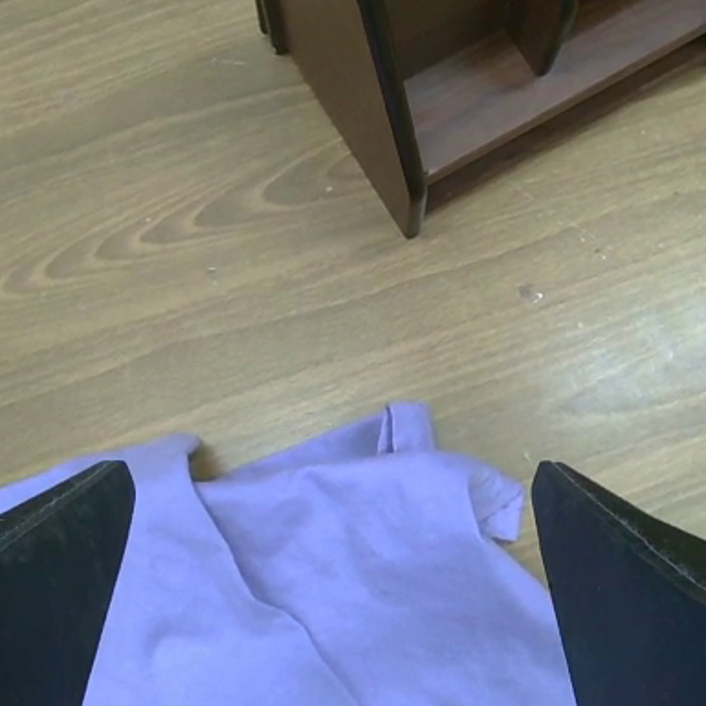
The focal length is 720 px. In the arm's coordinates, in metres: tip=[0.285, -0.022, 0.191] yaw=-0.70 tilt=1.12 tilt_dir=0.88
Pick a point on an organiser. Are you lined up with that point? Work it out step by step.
Organiser: at (439, 48)
Spot straight below the gripper: (359, 523)
Offset right in the picture ≈ 0.037 m
Offset up in the picture ≈ 0.196 m
Picture right, in the arm's axes = (cos(yaw), sin(yaw)) = (cos(-0.70), sin(-0.70)) = (0.765, -0.644)
Picture up, in the arm's axes = (-sin(yaw), cos(yaw)) = (0.644, 0.765)
Move = offset right * picture right + offset up * picture up = 0.037 * (0.765, -0.644) + 0.196 * (0.644, 0.765) = (0.155, 0.126) m
New position = tip + move = (0.285, -0.022) + (0.155, 0.126) = (0.440, 0.104) m
Length of the move = sqrt(0.155^2 + 0.126^2) = 0.200 m
Lined up (within 0.02 m)? 0.200 >= 0.02, so no
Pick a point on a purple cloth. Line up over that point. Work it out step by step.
Purple cloth: at (325, 646)
Spot straight below the gripper: (359, 523)
Offset right in the picture ≈ -0.015 m
Offset up in the picture ≈ -0.049 m
Picture right, in the arm's axes = (cos(yaw), sin(yaw)) = (cos(-0.70), sin(-0.70)) = (0.765, -0.644)
Picture up, in the arm's axes = (-sin(yaw), cos(yaw)) = (0.644, 0.765)
Move = offset right * picture right + offset up * picture up = -0.015 * (0.765, -0.644) + (-0.049) * (0.644, 0.765) = (-0.043, -0.028) m
New position = tip + move = (0.285, -0.022) + (-0.043, -0.028) = (0.242, -0.050) m
Length of the move = sqrt((-0.043)^2 + (-0.028)^2) = 0.051 m
Lined up before the move (within 0.02 m)? 0.051 >= 0.02, so no
